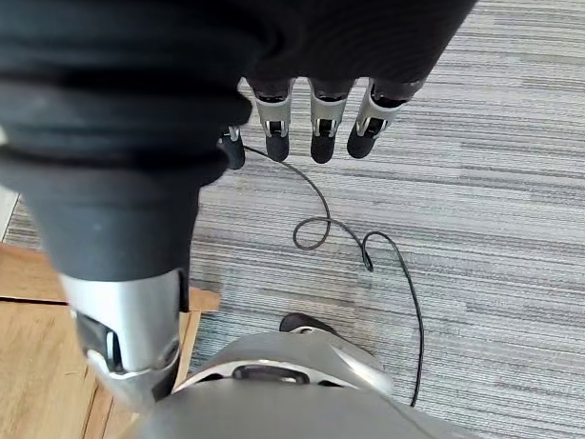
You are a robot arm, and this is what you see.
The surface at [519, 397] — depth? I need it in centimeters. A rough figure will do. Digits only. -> 49
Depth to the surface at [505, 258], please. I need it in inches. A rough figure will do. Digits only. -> 23
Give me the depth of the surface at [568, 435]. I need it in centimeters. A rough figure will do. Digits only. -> 46
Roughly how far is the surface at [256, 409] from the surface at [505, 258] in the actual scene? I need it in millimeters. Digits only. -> 664
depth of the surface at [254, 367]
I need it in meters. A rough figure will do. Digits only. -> 0.10
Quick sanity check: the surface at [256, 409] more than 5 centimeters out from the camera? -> Yes
